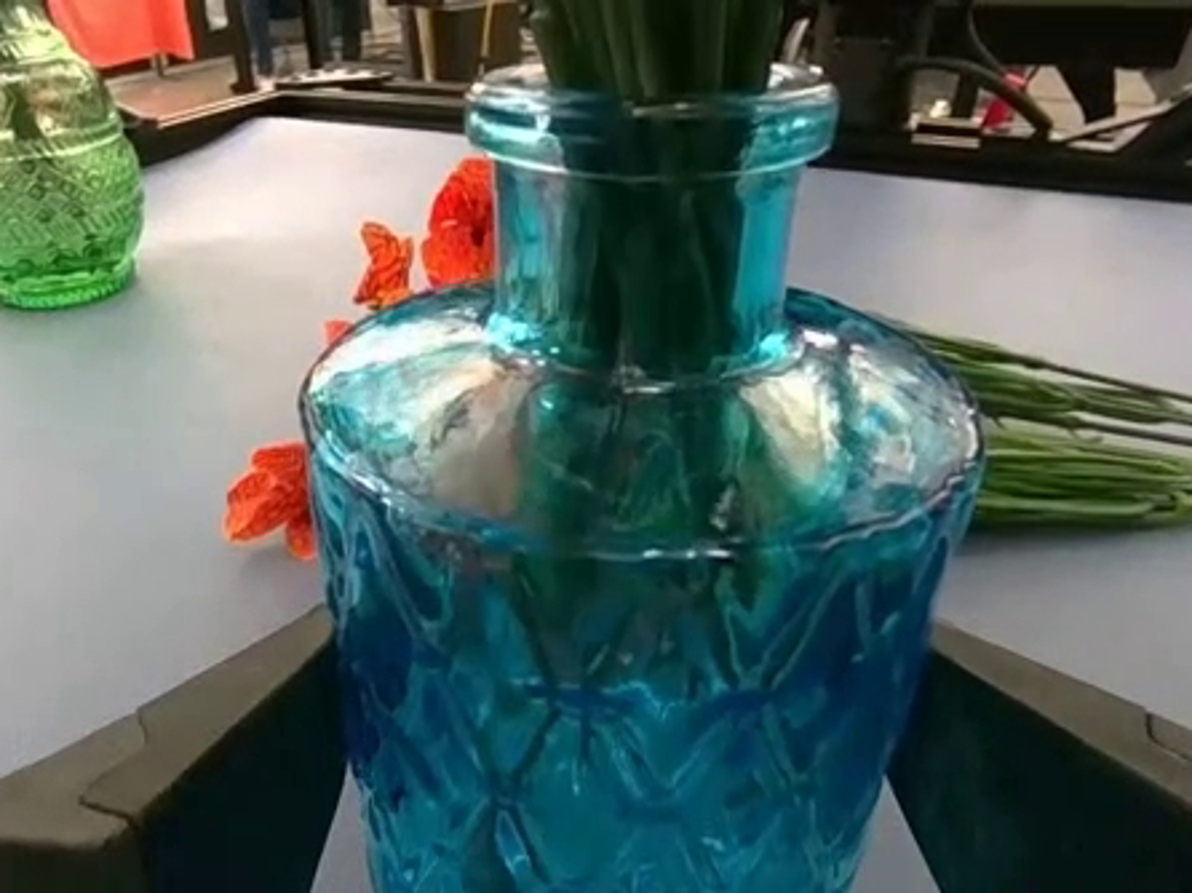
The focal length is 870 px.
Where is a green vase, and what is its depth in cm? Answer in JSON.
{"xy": [20, 156], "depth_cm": 27.5}
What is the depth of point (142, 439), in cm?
23.1
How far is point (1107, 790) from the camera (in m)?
0.067
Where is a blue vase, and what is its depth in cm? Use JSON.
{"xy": [648, 455], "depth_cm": 6.9}
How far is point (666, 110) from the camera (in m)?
0.063
